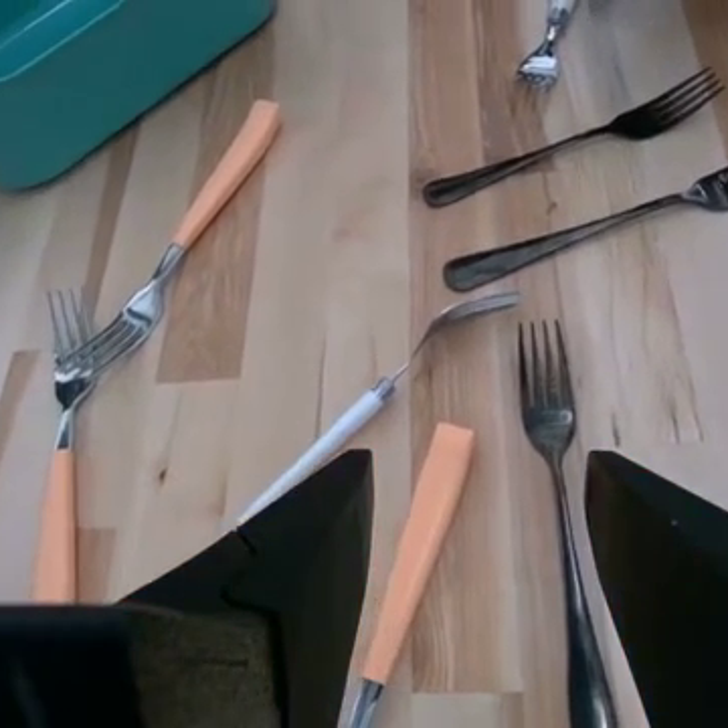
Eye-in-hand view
If the silver fork at <553, 456> were nudged slightly to the right from the camera's view, would the silver fork at <553, 456> and the orange-handled fork at <421, 528> end up further apart or closer together?
further apart

If a cover slid in from the right edge of the image, would the orange-handled fork at <421, 528> be hidden before or after the silver fork at <553, 456>?
after

